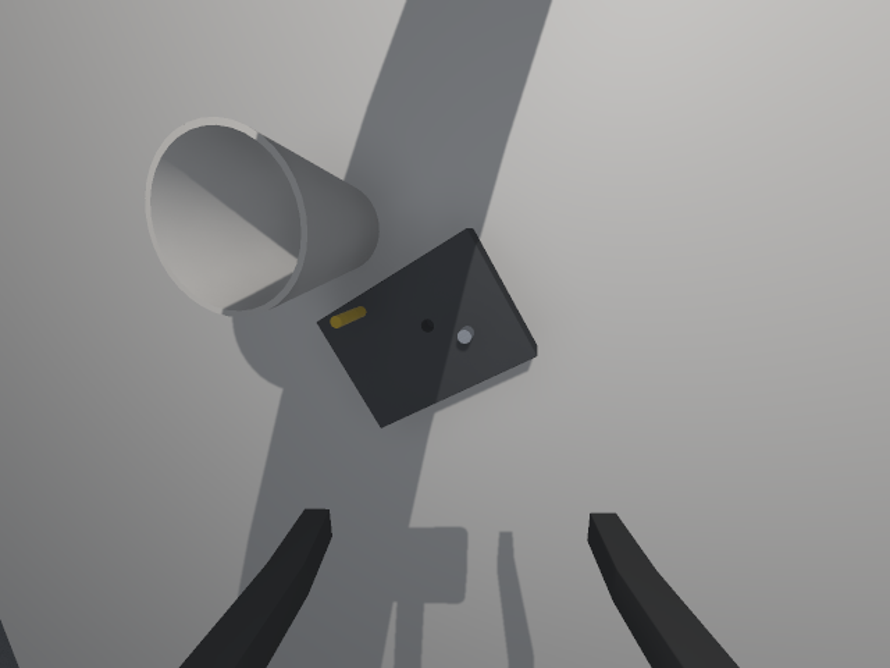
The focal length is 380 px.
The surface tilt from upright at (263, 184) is 7 deg.
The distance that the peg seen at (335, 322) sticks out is 3 centimetres.
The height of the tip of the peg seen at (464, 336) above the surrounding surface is 1 centimetre.
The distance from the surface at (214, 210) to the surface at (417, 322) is 13 centimetres.
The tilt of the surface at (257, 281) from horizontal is 83 deg.
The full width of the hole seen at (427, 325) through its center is 1 centimetre.
